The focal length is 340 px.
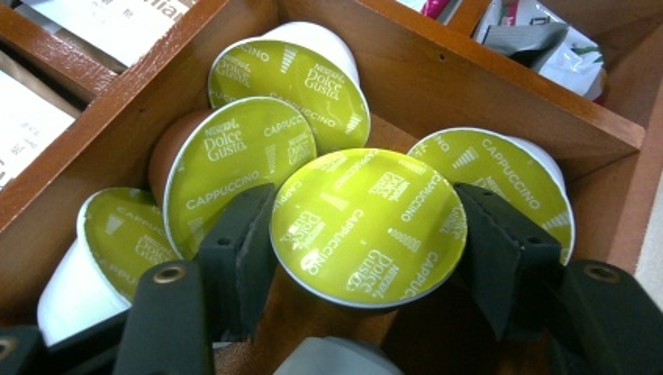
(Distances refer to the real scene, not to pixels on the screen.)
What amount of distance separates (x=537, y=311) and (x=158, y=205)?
0.328ft

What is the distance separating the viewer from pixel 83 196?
0.086 meters

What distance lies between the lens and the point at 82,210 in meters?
0.079

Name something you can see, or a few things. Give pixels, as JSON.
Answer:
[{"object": "green-lidded coffee capsule", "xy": [368, 194]}]

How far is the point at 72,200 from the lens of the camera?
0.274ft

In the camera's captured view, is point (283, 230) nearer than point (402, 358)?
Yes

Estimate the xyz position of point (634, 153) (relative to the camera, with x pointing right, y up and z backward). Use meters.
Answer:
(0.082, 0.009, -0.091)

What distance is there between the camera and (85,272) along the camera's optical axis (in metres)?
0.075

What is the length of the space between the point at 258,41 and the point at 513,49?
0.246 ft

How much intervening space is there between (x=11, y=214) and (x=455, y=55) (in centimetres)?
11.8

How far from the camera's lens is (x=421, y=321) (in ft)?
0.386

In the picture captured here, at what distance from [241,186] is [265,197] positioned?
1.2 cm

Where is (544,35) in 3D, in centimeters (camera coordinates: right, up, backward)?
(6.2, 4.5, -9.9)

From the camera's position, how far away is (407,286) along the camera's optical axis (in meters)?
0.074

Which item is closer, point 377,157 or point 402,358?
point 377,157

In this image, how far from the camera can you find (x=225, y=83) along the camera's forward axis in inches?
4.12

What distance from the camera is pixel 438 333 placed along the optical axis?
11.6cm

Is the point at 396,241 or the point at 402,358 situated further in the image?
the point at 402,358
